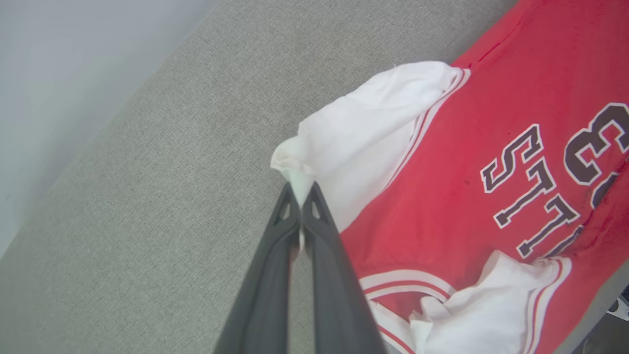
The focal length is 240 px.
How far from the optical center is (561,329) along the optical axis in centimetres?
18.4

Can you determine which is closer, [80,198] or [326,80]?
[326,80]

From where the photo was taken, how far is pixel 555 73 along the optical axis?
0.21 meters

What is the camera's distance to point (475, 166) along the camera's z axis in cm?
20.9

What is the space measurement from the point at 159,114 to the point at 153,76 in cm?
5.1

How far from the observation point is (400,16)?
234 mm

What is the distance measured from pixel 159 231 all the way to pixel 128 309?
83mm

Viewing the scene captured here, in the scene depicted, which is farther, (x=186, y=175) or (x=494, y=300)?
(x=186, y=175)

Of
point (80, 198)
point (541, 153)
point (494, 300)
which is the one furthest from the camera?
point (80, 198)

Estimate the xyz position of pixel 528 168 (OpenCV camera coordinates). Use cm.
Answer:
(18.6, 0.0, 20.5)

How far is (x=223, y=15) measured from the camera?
26.9 centimetres

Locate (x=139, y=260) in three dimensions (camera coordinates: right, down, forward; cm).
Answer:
(-17.4, 9.1, 23.2)

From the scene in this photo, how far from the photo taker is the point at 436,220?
20.6 cm

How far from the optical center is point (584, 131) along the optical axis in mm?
205

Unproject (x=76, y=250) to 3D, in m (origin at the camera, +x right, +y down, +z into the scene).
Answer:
(-0.257, 0.090, 0.247)

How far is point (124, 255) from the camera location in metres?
0.24

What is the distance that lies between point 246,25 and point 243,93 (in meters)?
0.08

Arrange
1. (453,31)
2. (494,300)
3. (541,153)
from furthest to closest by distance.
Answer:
(453,31), (541,153), (494,300)

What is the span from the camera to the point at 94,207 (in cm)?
25.2

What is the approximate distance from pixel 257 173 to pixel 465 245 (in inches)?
7.62

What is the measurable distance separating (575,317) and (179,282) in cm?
34.6

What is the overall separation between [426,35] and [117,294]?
39.8 centimetres

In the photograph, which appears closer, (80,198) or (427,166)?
(427,166)
